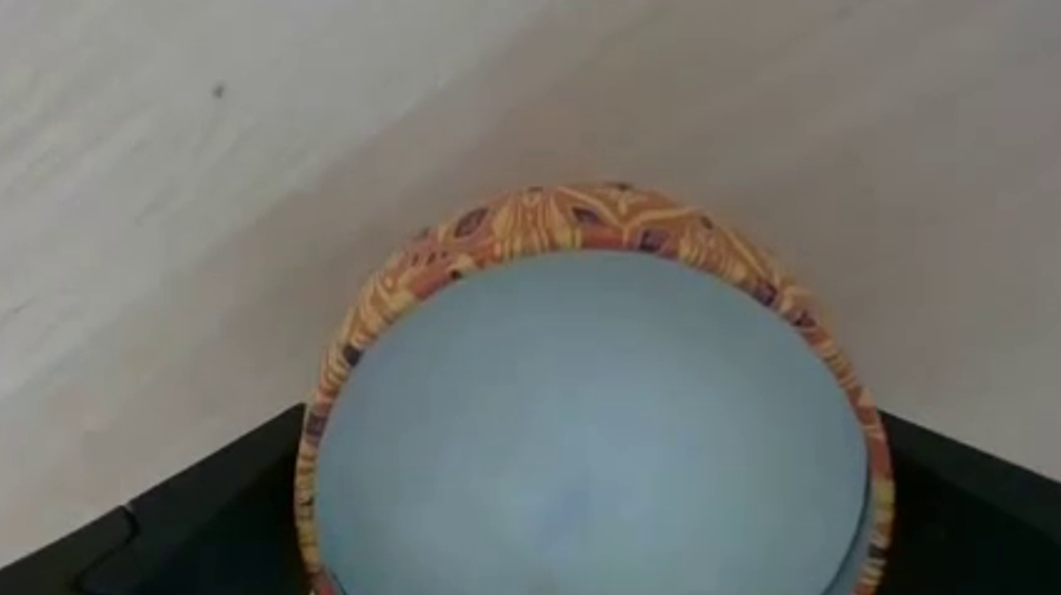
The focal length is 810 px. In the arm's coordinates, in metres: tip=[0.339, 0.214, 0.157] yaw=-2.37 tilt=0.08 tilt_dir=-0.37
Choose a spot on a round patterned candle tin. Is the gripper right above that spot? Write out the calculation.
Round patterned candle tin: pixel (591, 479)
Where the gripper would land: (559, 425)
Error right in the image ≈ 0.001 m
Error up in the image ≈ 0.008 m, ignoring height (the point only appears below the landing spot because of the viewpoint)
Image right, in the arm's axes = (cos(yaw), sin(yaw)) = (cos(-2.37), sin(-2.37)) = (-0.717, -0.697)
Image up, in the arm's axes = (-sin(yaw), cos(yaw)) = (0.697, -0.717)
Move = error right * image right + error up * image up = 0.001 * (-0.717, -0.697) + 0.008 * (0.697, -0.717) = (0.005, -0.006) m
Target = tip + move = (0.339, 0.214) + (0.005, -0.006) = (0.344, 0.208) m
Length of the move = sqrt(0.005^2 + (-0.006)^2) = 0.008 m
Lined up (within 0.02 m)? 0.008 < 0.02, so yes
